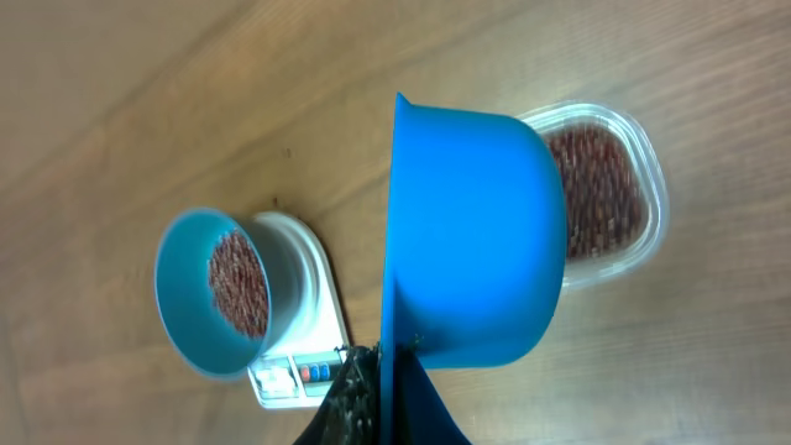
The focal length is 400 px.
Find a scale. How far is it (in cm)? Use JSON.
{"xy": [292, 372], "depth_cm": 45.5}
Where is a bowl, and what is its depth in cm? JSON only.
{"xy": [215, 347], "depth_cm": 43.0}
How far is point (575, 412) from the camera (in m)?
0.337
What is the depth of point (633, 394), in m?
0.316
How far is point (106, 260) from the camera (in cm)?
65.2
